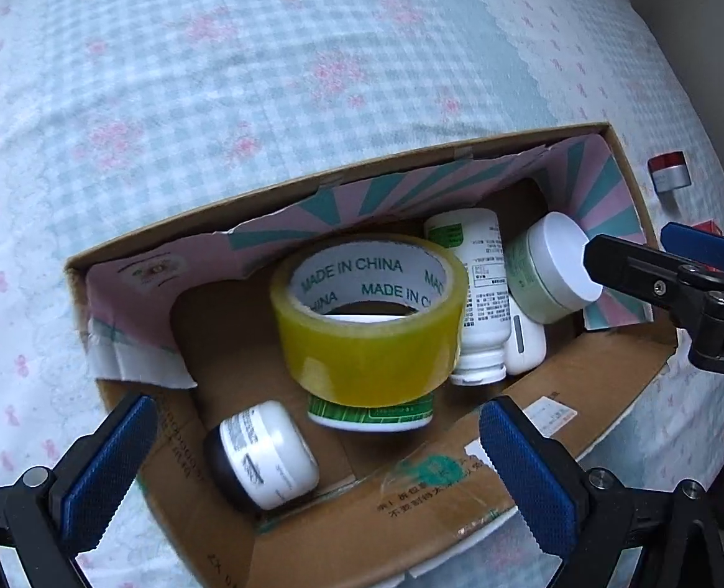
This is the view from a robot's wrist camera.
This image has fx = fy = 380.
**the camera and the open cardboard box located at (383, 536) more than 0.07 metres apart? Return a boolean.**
True

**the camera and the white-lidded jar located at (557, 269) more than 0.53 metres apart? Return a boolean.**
False

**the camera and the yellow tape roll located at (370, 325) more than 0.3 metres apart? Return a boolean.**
False

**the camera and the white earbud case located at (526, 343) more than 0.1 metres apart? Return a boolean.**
True

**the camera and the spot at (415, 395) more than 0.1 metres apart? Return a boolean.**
True

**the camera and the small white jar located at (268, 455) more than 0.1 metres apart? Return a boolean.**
True

